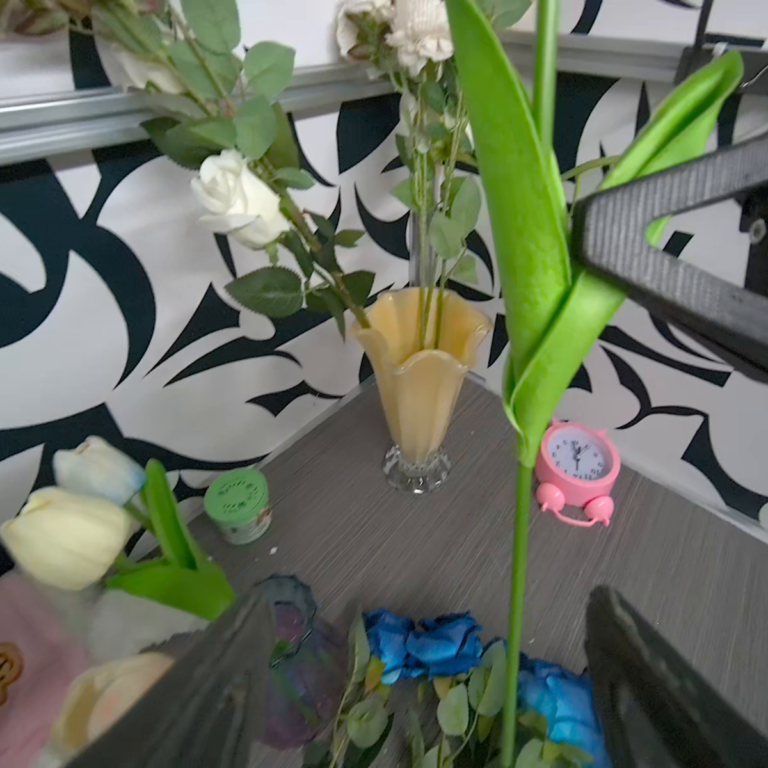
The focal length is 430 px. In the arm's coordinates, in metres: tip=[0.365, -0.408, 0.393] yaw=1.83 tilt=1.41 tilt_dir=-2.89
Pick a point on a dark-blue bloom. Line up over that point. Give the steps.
Dark-blue bloom: pixel (556, 694)
Spot straight below the gripper: below the picture
Error right in the picture ~ 0.113 m
Error up in the picture ~ 0.082 m
Picture right, in the arm's axes = (cos(yaw), sin(yaw)) = (cos(1.83), sin(1.83)) = (-0.256, 0.967)
Picture up, in the arm's axes = (-sin(yaw), cos(yaw)) = (-0.967, -0.256)
Move = error right * picture right + error up * picture up = 0.113 * (-0.256, 0.967) + 0.082 * (-0.967, -0.256) = (-0.108, 0.088) m
New position = tip + move = (0.365, -0.408) + (-0.108, 0.088) = (0.257, -0.320) m
Length of the move = sqrt((-0.108)**2 + 0.088**2) = 0.139 m
Already lined up (within 0.02 m)? 0.139 >= 0.02, so no
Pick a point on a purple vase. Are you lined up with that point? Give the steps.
Purple vase: pixel (308, 673)
Spot straight below the gripper: below the picture
Error right in the picture ~ -0.078 m
Error up in the picture ~ 0.092 m
Picture right, in the arm's axes = (cos(yaw), sin(yaw)) = (cos(1.83), sin(1.83)) = (-0.256, 0.967)
Picture up, in the arm's axes = (-sin(yaw), cos(yaw)) = (-0.967, -0.256)
Move = error right * picture right + error up * picture up = -0.078 * (-0.256, 0.967) + 0.092 * (-0.967, -0.256) = (-0.069, -0.099) m
New position = tip + move = (0.365, -0.408) + (-0.069, -0.099) = (0.296, -0.507) m
Length of the move = sqrt((-0.069)**2 + (-0.099)**2) = 0.121 m
Lined up (within 0.02 m)? 0.121 >= 0.02, so no
